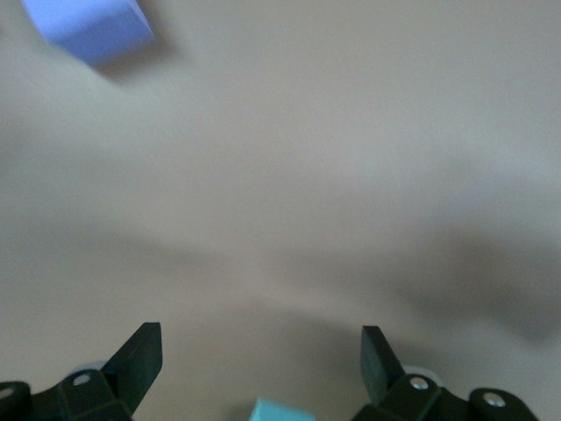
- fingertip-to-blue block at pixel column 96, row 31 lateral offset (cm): 12.0 to the left
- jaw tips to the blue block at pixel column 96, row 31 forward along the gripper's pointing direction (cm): 8.6
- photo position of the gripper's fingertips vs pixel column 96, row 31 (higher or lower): lower
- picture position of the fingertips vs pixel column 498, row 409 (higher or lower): higher
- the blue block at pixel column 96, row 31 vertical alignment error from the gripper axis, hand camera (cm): 18.3 up
